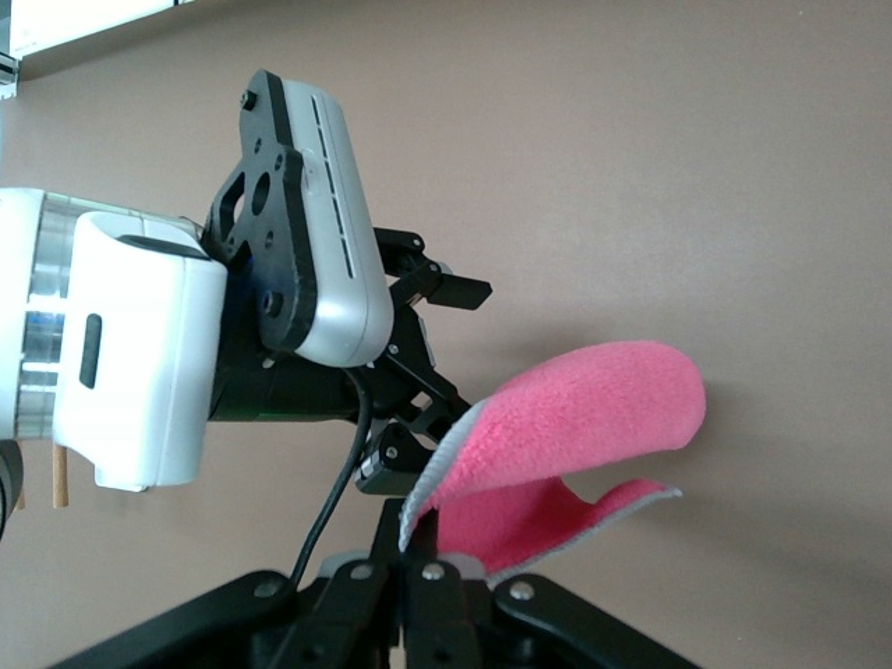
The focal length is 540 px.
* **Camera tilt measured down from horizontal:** 63 degrees
